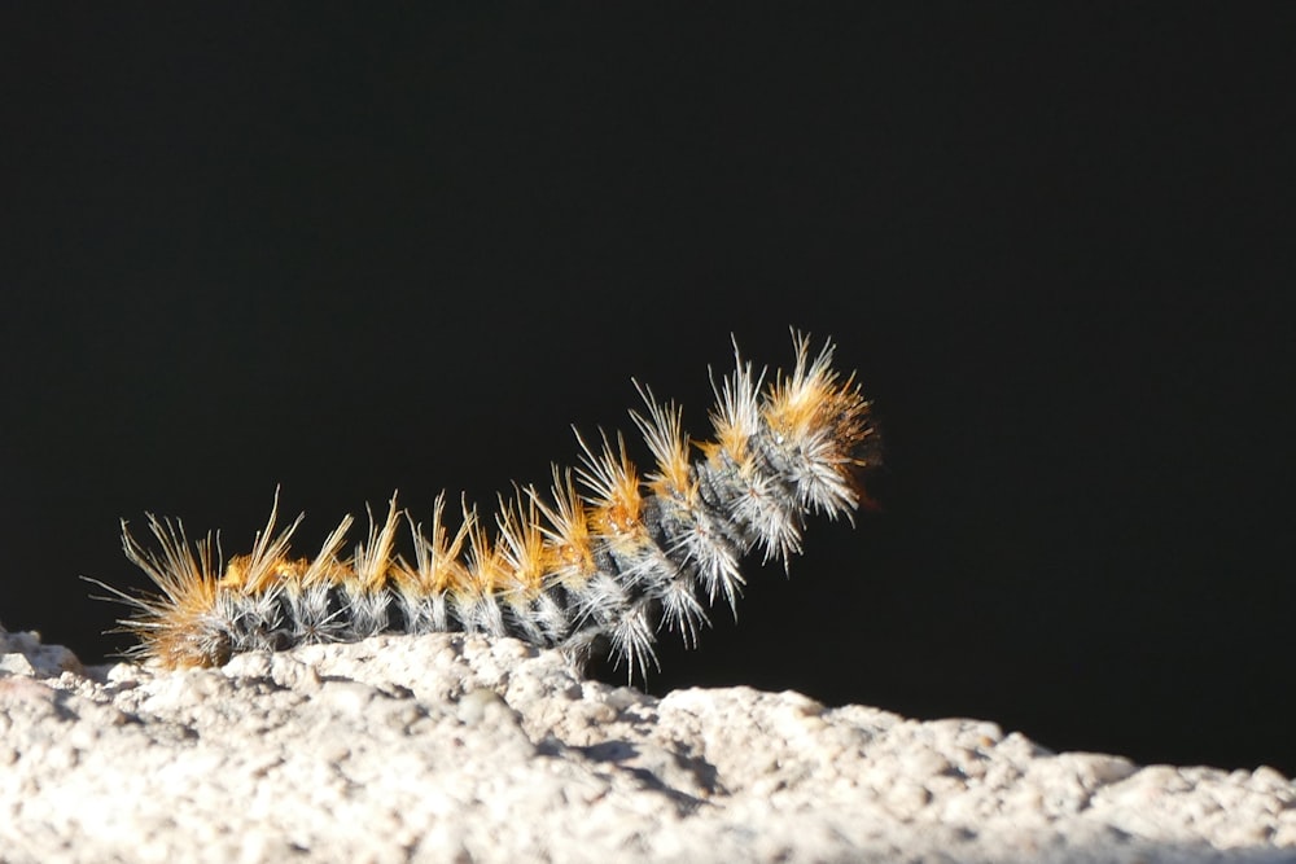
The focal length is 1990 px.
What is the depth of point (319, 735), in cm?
5.8
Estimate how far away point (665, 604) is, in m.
0.086
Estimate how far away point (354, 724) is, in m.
0.059
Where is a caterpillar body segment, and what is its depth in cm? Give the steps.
Pixel: (544, 540)
Edges: (130, 650), (875, 456)
Apparent size = √((875 - 130)² + (650 - 456)²) = 770 px
Actual size ≈ 3.3 cm
Depth = focal length · actual size / apparent size = 1990 · 3.3 / 770 = 8.5 cm
